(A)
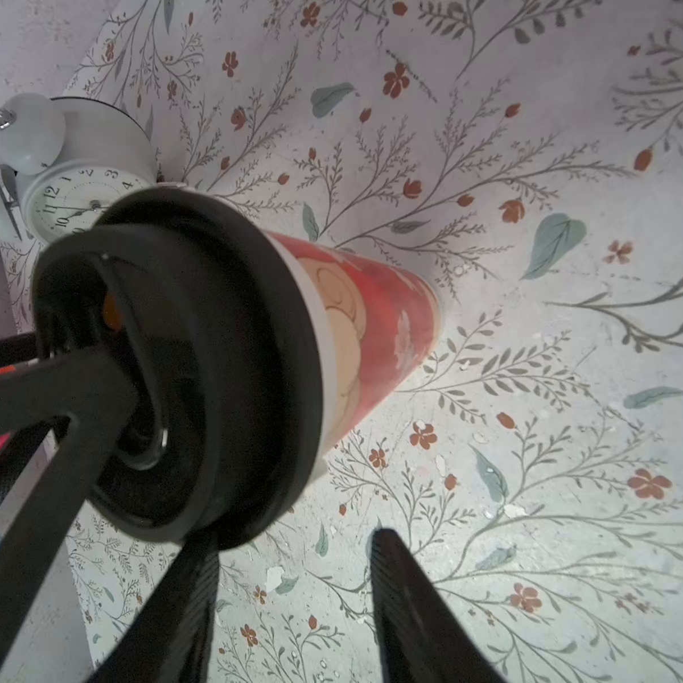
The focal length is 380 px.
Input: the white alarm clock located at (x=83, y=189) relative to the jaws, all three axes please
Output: Left by 165 mm, then up by 50 mm, then forward by 244 mm
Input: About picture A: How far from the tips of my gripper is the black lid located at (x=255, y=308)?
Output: About 58 mm
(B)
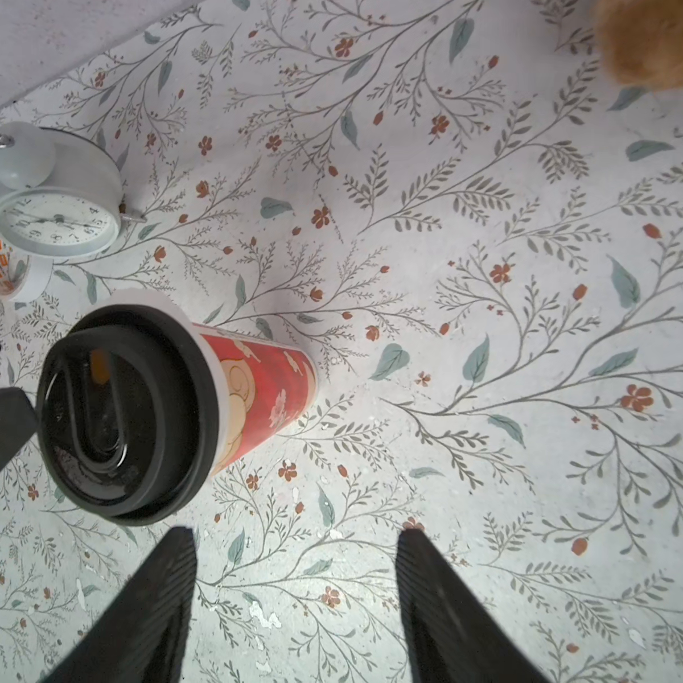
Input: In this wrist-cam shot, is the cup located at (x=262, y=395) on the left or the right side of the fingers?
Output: Left
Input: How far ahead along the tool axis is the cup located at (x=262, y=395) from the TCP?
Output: About 109 mm
